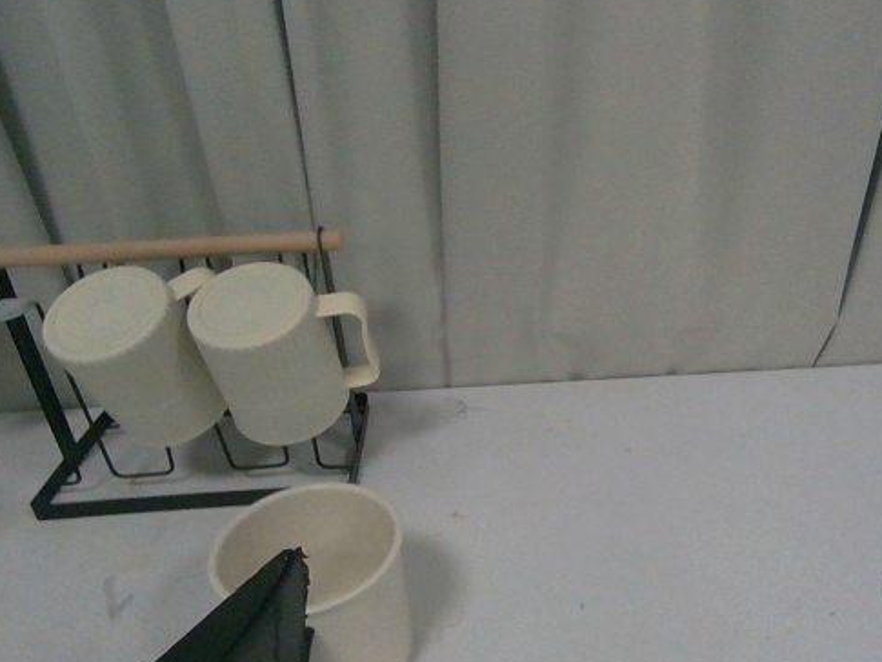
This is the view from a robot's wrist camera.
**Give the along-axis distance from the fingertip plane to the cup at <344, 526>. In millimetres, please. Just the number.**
233

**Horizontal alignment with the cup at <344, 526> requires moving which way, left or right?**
left

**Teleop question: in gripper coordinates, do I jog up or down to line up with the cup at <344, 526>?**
down

